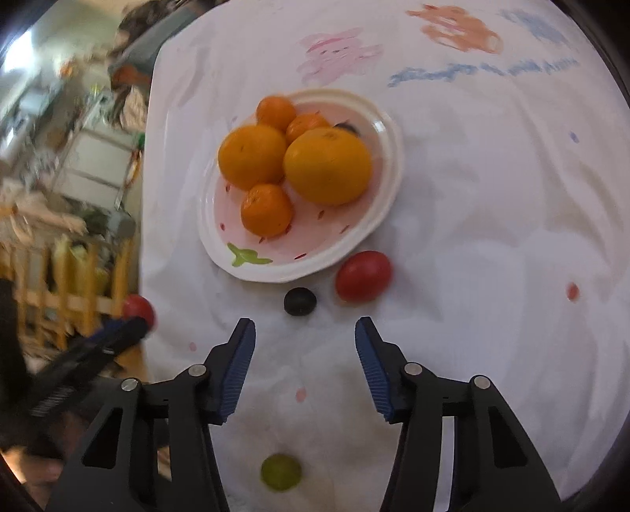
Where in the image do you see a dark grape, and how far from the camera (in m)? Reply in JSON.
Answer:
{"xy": [300, 301], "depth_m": 0.169}

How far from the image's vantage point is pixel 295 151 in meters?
0.15

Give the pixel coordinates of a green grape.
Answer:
(280, 472)

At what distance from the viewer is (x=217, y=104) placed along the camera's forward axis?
29.0 centimetres

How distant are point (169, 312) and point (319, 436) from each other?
0.650 ft

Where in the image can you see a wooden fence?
[59,284]

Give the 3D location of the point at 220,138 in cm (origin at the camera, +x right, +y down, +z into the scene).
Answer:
(-10.7, -15.6, 26.6)

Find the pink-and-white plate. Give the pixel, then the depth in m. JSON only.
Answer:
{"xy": [307, 268], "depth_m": 0.159}

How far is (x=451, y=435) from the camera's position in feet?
0.31

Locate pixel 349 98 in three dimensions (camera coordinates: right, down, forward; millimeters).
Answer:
(40, -148, 181)

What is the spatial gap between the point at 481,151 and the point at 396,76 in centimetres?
11.4

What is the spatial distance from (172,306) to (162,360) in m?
0.07

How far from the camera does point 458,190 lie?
0.445 ft

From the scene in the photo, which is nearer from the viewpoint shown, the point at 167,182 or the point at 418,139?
the point at 418,139

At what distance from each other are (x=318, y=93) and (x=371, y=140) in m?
0.08

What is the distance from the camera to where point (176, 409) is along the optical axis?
5.6cm

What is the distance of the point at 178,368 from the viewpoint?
0.21m

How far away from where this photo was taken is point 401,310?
0.469 ft

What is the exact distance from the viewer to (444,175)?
0.14 meters

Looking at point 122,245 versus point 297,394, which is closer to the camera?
point 297,394

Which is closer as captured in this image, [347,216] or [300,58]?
[347,216]
